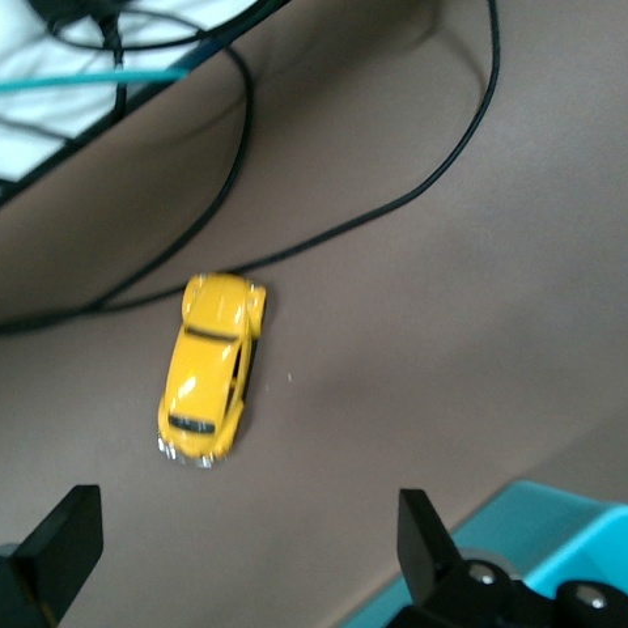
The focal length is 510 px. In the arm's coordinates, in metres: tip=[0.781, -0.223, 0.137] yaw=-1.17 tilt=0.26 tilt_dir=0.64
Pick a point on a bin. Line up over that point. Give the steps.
Bin: at (560, 537)
Where the gripper would land: (283, 446)
Error right in the picture ≈ 0.122 m
Error up in the picture ≈ -0.029 m
Picture right, in the arm's axes = (cos(yaw), sin(yaw)) = (cos(-1.17), sin(-1.17)) = (0.390, -0.921)
Picture up, in the arm's axes = (-sin(yaw), cos(yaw)) = (0.921, 0.390)
Move = error right × picture right + error up × picture up = 0.122 × (0.390, -0.921) + (-0.029) × (0.921, 0.390) = (0.021, -0.124) m
Target = tip + move = (0.781, -0.223) + (0.021, -0.124) = (0.802, -0.347) m
Length of the move = √(0.021² + (-0.124)²) = 0.126 m
Lined up before moving (within 0.02 m)? 0.126 ≥ 0.02, so no
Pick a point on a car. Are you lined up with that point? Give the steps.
Car: at (209, 368)
Where the gripper would land: (283, 446)
Error right in the picture ≈ -0.038 m
Error up in the picture ≈ 0.046 m
Picture right, in the arm's axes = (cos(yaw), sin(yaw)) = (cos(-1.17), sin(-1.17)) = (0.390, -0.921)
Picture up, in the arm's axes = (-sin(yaw), cos(yaw)) = (0.921, 0.390)
Move = error right × picture right + error up × picture up = -0.038 × (0.390, -0.921) + 0.046 × (0.921, 0.390) = (0.028, 0.053) m
Target = tip + move = (0.781, -0.223) + (0.028, 0.053) = (0.809, -0.170) m
Length of the move = √(0.028² + 0.053²) = 0.060 m
Lined up (within 0.02 m)? 0.060 ≥ 0.02, so no
